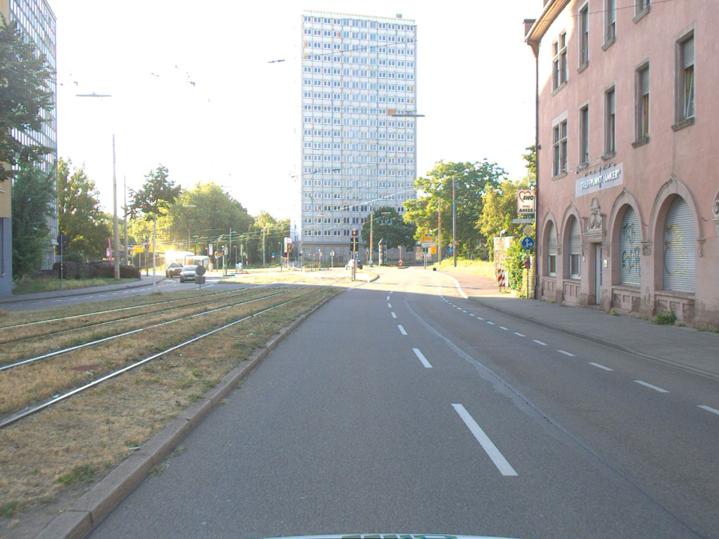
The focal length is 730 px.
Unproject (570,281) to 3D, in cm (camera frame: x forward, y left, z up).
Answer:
(2920, -848, -45)

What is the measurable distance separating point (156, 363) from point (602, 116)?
19402mm

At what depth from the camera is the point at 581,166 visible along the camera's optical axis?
1091 inches

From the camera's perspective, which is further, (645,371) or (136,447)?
(645,371)

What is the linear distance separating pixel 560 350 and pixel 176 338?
763cm

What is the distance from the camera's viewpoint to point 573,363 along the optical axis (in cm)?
1249

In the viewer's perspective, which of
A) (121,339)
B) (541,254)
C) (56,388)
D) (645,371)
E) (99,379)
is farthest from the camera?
(541,254)

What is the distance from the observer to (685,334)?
16407mm

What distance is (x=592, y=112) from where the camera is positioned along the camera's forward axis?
85.5 feet

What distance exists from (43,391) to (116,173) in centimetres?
5608

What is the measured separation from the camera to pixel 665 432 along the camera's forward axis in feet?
23.6

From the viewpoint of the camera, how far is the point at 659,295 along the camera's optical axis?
20163mm

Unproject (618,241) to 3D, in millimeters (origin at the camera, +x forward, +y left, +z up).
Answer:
(23415, -8367, 869)

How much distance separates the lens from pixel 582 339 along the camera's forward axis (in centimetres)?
1712

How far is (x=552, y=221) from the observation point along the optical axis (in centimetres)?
3194

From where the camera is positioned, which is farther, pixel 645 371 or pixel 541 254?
pixel 541 254

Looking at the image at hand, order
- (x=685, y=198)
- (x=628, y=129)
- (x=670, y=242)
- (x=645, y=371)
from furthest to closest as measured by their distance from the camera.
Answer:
(x=628, y=129) → (x=670, y=242) → (x=685, y=198) → (x=645, y=371)

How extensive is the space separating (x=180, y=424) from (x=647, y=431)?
456 centimetres

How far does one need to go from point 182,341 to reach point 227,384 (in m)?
4.55

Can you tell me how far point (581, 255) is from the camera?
89.8 feet

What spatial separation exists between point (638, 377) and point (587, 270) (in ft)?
54.2

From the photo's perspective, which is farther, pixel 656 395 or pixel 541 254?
pixel 541 254

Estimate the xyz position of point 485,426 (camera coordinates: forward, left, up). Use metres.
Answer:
(7.36, -1.27, -1.51)
